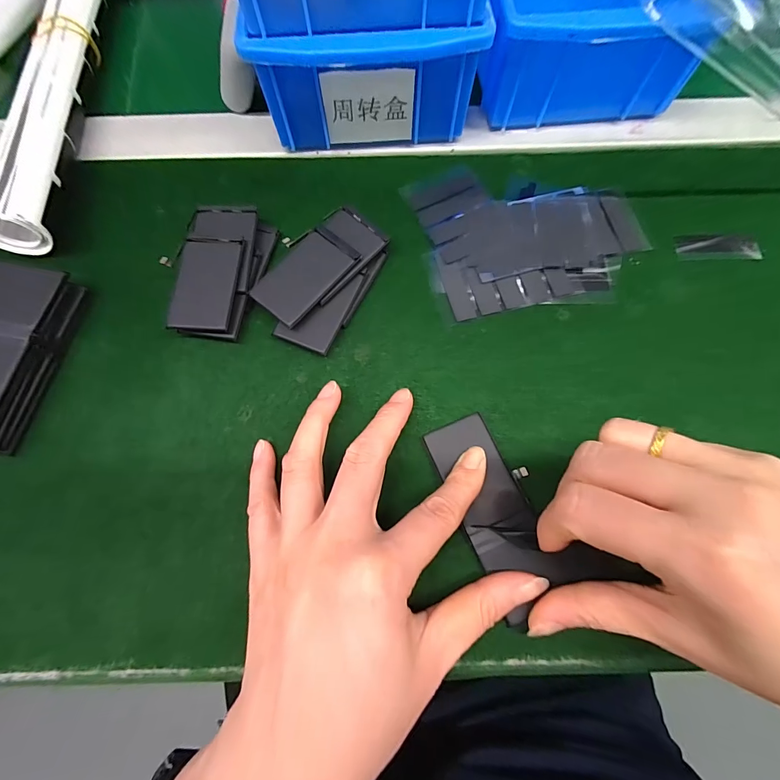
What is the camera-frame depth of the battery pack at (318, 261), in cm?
21.1
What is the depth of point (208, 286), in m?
0.208
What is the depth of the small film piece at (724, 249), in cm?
23.3
